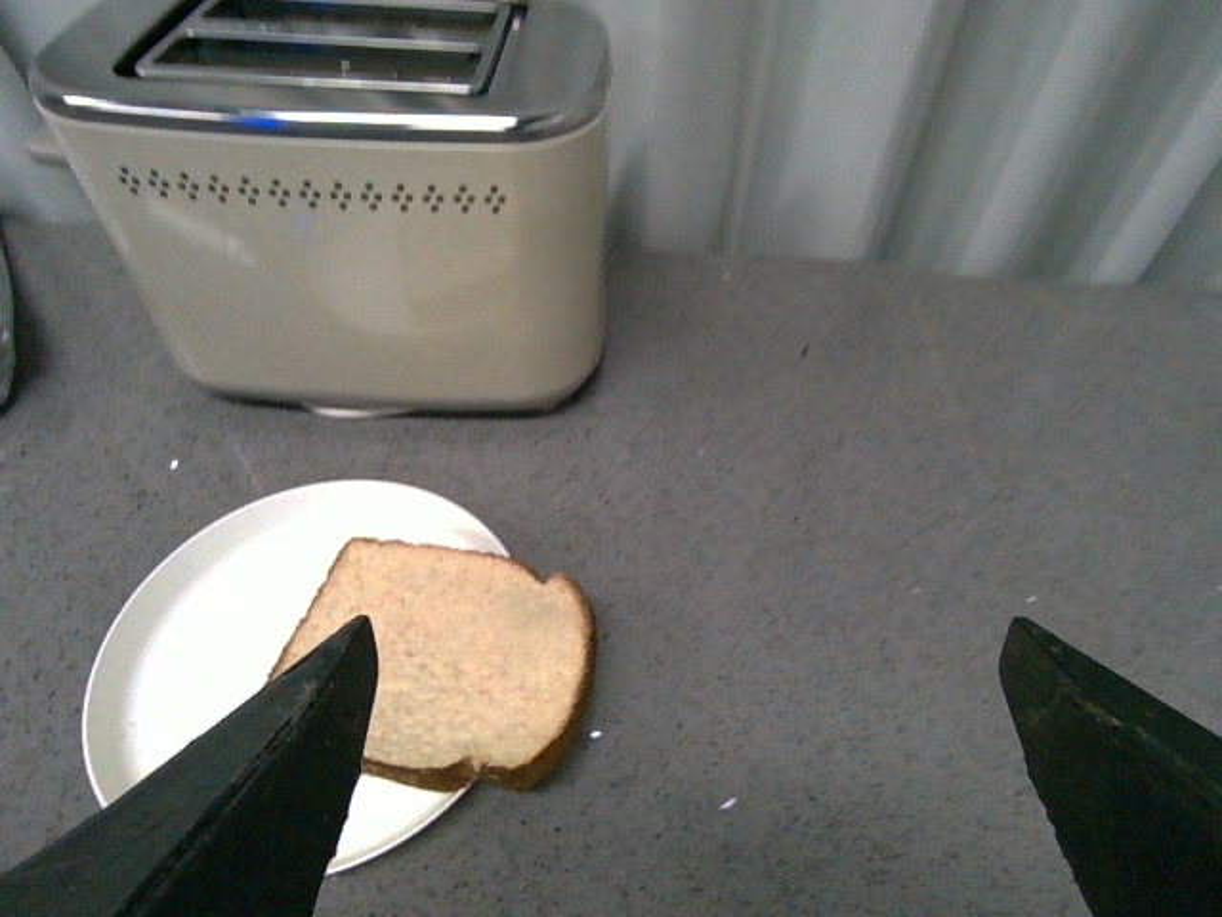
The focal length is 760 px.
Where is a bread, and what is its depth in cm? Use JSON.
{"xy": [449, 660], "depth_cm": 31.8}
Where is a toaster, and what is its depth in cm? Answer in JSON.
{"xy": [346, 268], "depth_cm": 36.0}
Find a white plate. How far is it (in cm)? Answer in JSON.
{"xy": [193, 633], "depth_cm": 34.8}
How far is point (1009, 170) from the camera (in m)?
0.526
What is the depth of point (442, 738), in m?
0.292
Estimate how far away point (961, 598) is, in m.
0.379
